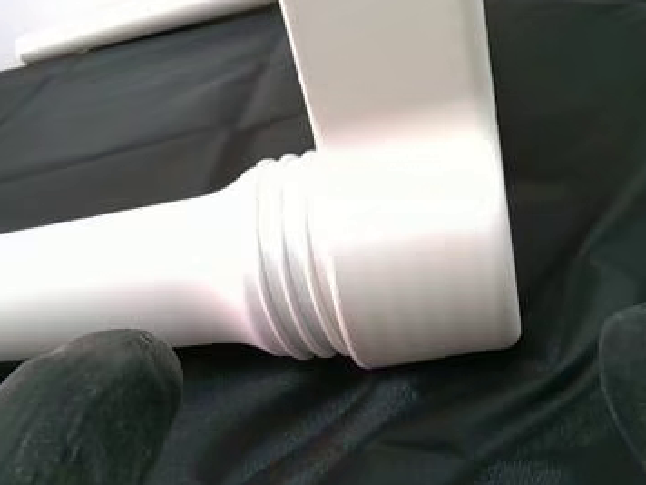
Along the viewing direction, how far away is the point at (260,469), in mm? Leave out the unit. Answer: 162
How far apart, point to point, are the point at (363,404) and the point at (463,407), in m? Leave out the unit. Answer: 0.023
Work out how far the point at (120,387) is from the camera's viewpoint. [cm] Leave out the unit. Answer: 8.3
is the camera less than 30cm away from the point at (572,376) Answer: yes
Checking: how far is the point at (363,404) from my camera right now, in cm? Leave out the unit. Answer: 17.2
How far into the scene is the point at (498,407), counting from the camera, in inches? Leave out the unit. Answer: 6.4
